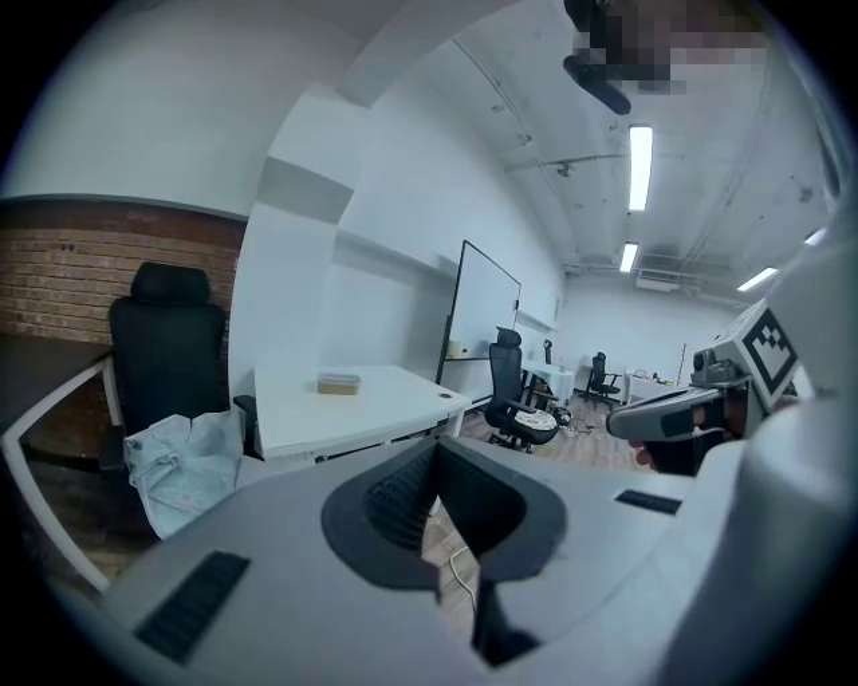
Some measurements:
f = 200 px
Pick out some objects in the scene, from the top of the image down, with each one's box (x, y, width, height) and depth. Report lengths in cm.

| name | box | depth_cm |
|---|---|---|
| whiteboard | [449, 241, 71, 119] | 167.0 |
| black office chair | [484, 327, 75, 125] | 150.3 |
| black office chair | [586, 352, 35, 57] | 339.6 |
| small rectangular box | [318, 374, 43, 21] | 65.1 |

